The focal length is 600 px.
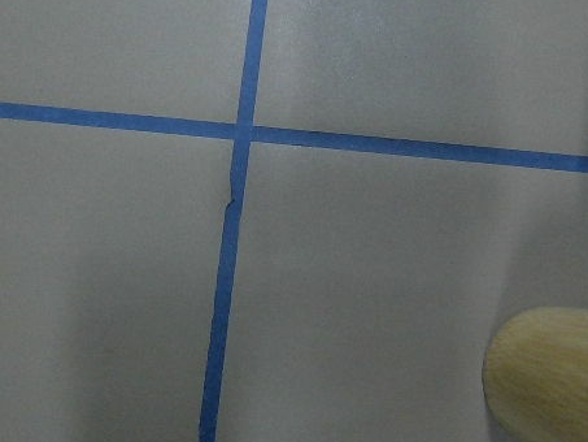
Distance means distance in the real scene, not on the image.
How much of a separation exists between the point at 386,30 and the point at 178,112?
141 mm

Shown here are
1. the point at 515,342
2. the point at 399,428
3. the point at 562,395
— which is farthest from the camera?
the point at 399,428

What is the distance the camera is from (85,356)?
14.12 inches

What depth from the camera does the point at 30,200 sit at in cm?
36.8

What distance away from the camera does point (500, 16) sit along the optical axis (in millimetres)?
374

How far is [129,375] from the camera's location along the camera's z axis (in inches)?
14.06

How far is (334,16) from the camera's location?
1.232ft

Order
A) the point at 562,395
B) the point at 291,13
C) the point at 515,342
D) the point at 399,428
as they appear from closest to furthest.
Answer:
the point at 562,395 → the point at 515,342 → the point at 399,428 → the point at 291,13

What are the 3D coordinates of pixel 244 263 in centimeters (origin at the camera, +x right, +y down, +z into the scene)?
(-3.0, 2.5, 36.3)

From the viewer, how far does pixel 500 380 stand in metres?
0.324

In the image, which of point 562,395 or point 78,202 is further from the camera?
point 78,202

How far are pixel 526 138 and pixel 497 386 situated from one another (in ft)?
0.487

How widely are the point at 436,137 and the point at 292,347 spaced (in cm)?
15.4

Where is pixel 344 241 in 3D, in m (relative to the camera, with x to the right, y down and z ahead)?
(0.030, 0.012, 0.363)

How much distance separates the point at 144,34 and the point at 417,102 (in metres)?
0.178

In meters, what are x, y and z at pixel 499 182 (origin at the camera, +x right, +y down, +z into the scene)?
(0.125, -0.023, 0.365)

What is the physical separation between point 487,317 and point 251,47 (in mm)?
219

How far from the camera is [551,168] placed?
36.5 centimetres

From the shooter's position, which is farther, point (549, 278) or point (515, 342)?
point (549, 278)

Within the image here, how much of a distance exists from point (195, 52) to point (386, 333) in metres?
0.209

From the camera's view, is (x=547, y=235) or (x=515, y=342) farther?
(x=547, y=235)

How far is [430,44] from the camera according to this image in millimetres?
373

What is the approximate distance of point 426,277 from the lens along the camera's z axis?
0.360m
